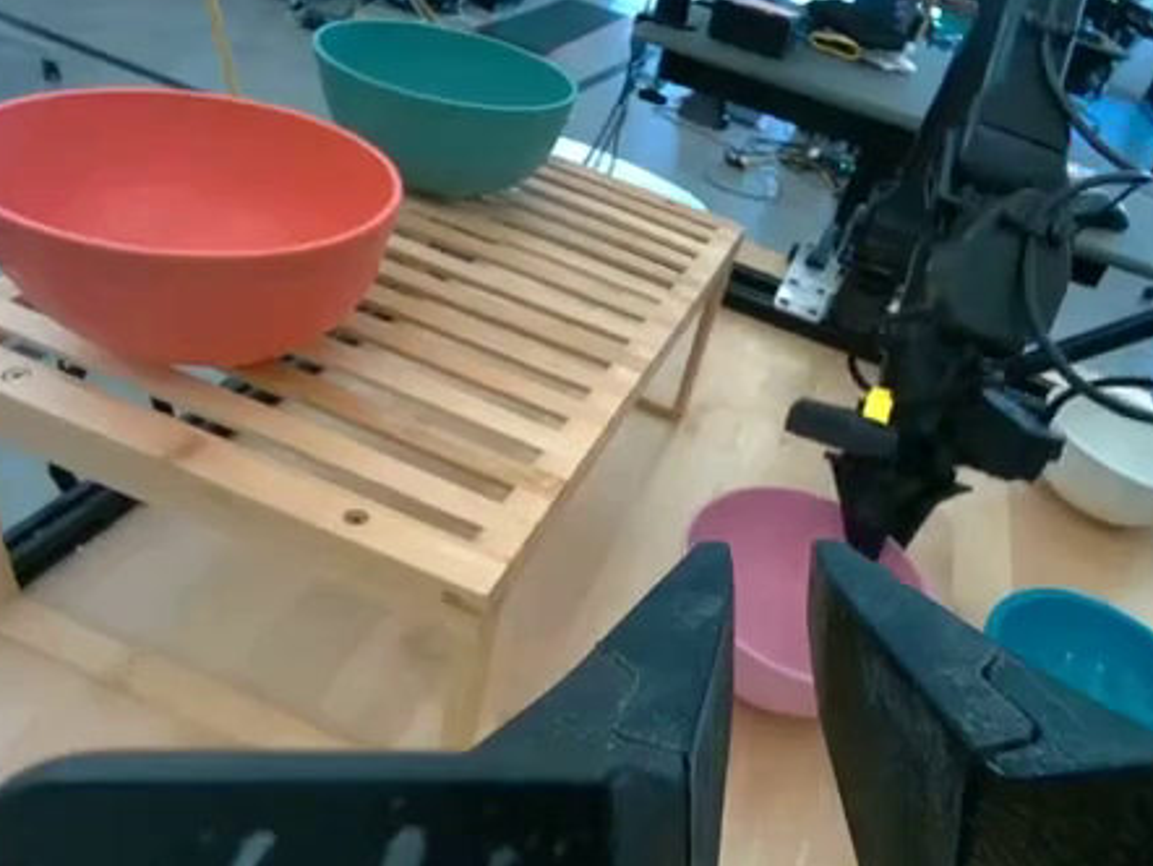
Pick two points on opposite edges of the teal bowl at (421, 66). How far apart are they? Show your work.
True size: about 13.0 cm
Opposite edges: (322, 81), (557, 140)
Size in pixels = sqrt((557 - 322)^2 + (140 - 81)^2) = 242 px
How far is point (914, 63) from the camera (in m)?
1.377
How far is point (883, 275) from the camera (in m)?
0.836
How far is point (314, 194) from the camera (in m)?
0.379
